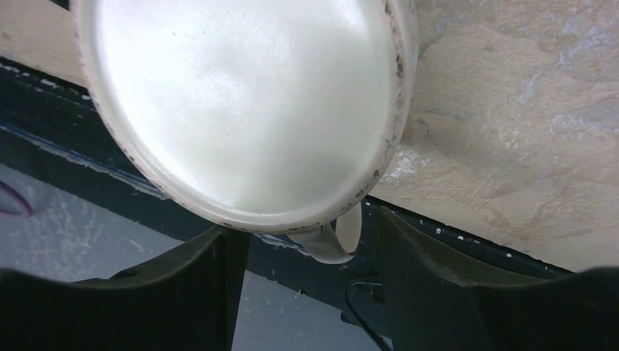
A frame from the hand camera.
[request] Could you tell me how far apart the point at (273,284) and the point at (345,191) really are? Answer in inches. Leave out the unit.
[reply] 8.6
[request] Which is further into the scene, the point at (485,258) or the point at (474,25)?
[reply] point at (485,258)
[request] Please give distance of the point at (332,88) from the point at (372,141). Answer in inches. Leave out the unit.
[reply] 0.7
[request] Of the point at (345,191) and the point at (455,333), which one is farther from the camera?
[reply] point at (345,191)
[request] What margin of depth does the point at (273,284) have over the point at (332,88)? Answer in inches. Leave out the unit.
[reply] 8.1
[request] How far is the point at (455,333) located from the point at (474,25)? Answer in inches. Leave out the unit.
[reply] 5.9
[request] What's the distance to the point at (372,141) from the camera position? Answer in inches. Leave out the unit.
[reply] 3.2
